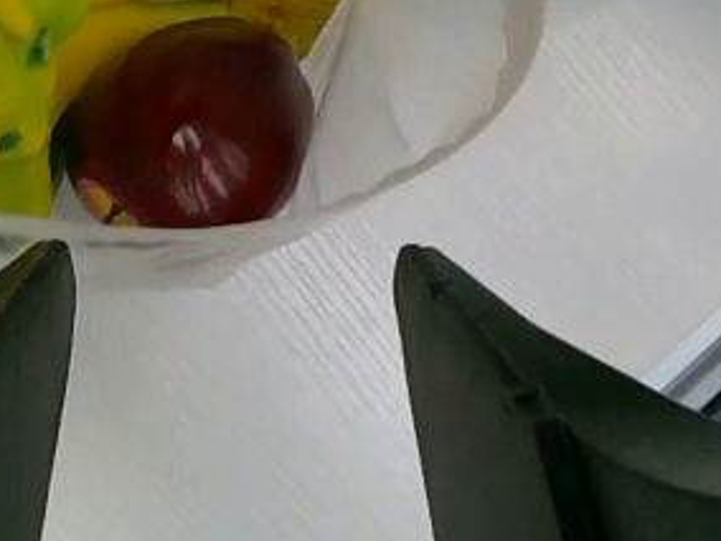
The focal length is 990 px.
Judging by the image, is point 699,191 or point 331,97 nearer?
point 331,97

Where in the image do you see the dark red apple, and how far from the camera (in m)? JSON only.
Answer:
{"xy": [194, 120], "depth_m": 0.301}

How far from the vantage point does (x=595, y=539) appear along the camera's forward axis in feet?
0.24

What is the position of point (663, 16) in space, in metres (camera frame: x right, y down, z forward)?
(0.135, -0.114, 0.447)

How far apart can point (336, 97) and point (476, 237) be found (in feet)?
0.28

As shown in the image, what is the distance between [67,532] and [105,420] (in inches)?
1.79

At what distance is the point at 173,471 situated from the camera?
1.322ft

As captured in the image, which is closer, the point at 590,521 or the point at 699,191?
the point at 590,521

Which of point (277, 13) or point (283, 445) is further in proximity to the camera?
point (283, 445)

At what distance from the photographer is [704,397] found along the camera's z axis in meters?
0.46

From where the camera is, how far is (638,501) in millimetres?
68

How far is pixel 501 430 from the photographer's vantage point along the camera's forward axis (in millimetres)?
99

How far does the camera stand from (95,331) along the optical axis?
0.39m

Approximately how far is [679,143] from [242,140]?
0.23m

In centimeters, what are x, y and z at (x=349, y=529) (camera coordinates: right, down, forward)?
(-0.6, 10.4, 42.0)

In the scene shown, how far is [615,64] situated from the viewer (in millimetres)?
442

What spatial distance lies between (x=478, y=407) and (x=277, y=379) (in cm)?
30.8

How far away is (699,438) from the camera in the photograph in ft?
0.28
